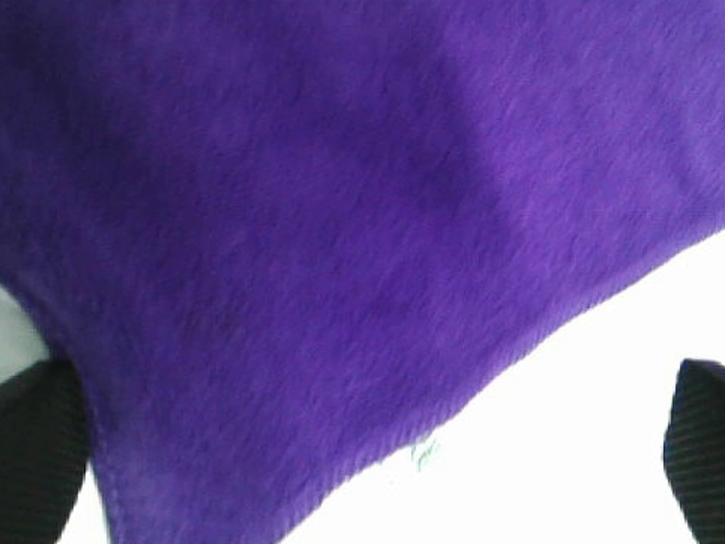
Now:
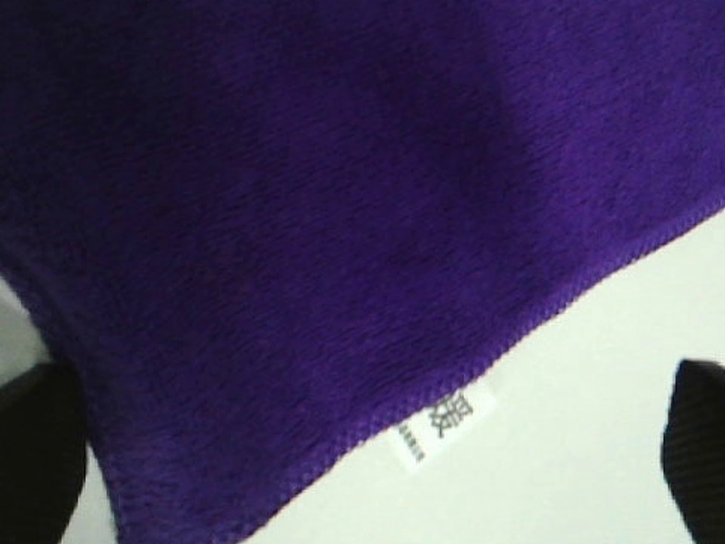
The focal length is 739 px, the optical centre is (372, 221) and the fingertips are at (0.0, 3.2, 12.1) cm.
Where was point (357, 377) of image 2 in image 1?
[343, 417]
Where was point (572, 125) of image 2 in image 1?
[532, 188]
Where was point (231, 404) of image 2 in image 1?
[230, 445]
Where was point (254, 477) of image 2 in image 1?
[251, 513]
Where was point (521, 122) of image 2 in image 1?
[487, 185]
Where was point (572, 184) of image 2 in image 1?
[533, 240]
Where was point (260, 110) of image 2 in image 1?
[253, 173]
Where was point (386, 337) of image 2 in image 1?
[369, 379]
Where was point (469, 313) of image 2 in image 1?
[444, 356]
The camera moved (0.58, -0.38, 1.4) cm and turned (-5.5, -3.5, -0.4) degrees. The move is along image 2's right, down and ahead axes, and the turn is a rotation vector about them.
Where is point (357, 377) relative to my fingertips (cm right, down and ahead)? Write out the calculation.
Same point in image 1: (343, 417)
Lens distortion: small
Without the rotation = (343, 417) rotated by (5.5, 3.5, 0.4) degrees = (387, 343)
Parallax in y = 343 - 377 = -34 px
Pixels from centre = 343 - 221 = 122 px
Depth = (focal length × move down - pixels from centre × move ahead) / parallax = (739 × (-0.38) - 122 × 1.4) / (-34) = (-280.82 - 170.8) / (-34) = -451.62 / (-34) = 13.3 cm
Right of the camera = (x - centre x) × depth / focal length = (357 - 372) × 13.3 / 739 = -0.3 cm
Down from the camera = (y - centre y) × depth / focal length = (377 - 221) × 13.3 / 739 = 2.8 cm
Offset = (right, down, depth) - fingertips = (-0.3, 2.8, 13.3) - (0.0, 3.2, 12.1) = (-0.3, -0.4, 1.2) cm
Would the fingertips close on that exact spot? maybe
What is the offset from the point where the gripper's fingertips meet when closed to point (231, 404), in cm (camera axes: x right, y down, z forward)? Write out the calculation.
Same point in image 1: (230, 445)
Lens distortion: small
Without the rotation = (230, 445) rotated by (5.5, 3.5, 0.4) degrees = (278, 367)
Parallax in x = 278 - 231 = 47 px
Pixels from centre = 278 - 372 = -94 px
Depth = (focal length × move right - pixels from centre × move ahead) / parallax = (739 × 0.58 - (-94) × 1.4) / 47 = (428.62 - (-131.6)) / 47 = 560.22 / 47 = 11.9 cm
Right of the camera = (x - centre x) × depth / focal length = (231 - 372) × 11.9 / 739 = -2.3 cm
Down from the camera = (y - centre y) × depth / focal length = (404 - 221) × 11.9 / 739 = 2.9 cm
Offset = (right, down, depth) - fingertips = (-2.3, 2.9, 11.9) - (0.0, 3.2, 12.1) = (-2.3, -0.3, -0.2) cm
Would the fingertips close on that exact spot? maybe
